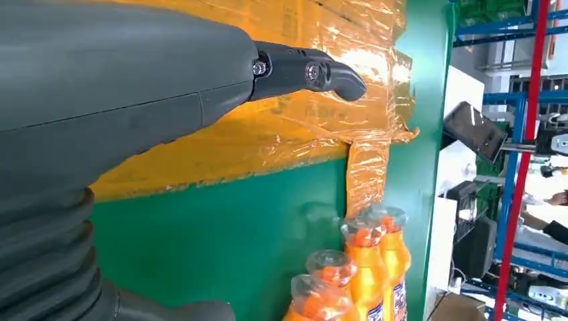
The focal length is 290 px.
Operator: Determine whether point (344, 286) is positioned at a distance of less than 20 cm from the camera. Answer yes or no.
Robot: No
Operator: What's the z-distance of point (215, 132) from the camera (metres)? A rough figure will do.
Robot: About 0.26 m
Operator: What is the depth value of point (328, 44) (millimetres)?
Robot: About 349 mm
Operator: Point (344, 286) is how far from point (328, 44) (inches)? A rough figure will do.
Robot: About 12 in
